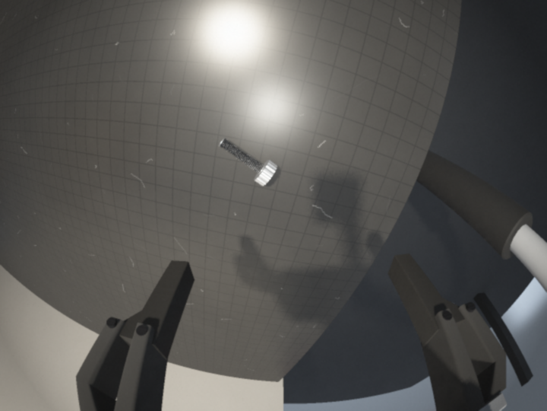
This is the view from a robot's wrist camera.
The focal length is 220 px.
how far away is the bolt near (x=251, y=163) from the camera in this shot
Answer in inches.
6.2 inches
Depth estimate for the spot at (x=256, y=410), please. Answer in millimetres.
340 millimetres
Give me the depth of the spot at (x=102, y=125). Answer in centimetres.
15.0 centimetres
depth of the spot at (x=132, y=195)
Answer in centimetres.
18.4 centimetres
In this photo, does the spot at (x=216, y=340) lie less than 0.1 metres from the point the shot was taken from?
No
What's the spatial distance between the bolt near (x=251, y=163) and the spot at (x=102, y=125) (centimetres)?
14.8 centimetres
